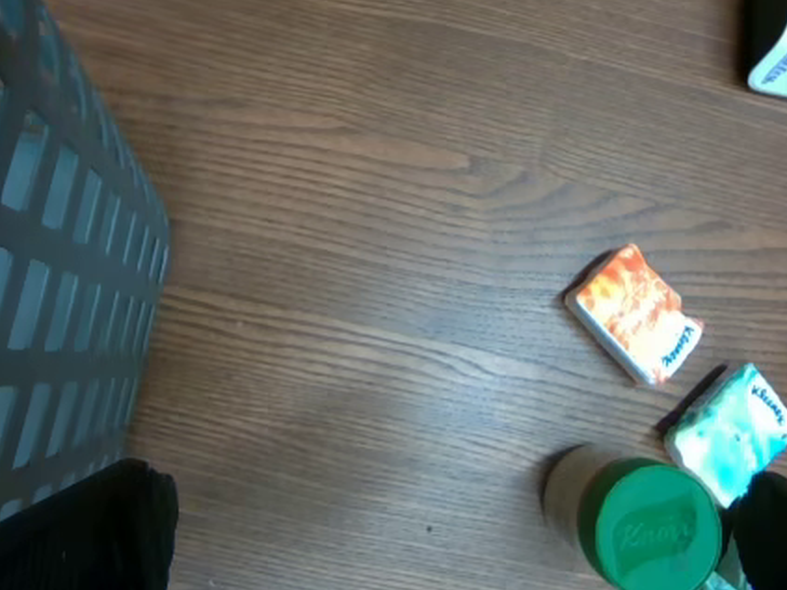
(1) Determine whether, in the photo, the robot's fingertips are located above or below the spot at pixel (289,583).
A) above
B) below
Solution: A
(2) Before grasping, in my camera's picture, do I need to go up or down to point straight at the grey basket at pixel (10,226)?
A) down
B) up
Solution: B
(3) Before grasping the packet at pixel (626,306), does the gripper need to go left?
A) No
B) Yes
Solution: A
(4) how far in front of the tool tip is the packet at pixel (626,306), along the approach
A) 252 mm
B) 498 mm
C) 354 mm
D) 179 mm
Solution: A
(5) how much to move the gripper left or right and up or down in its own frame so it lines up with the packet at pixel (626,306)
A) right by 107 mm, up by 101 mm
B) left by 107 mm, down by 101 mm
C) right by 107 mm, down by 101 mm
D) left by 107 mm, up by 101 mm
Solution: C
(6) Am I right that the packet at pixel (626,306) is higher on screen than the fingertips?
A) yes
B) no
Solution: A
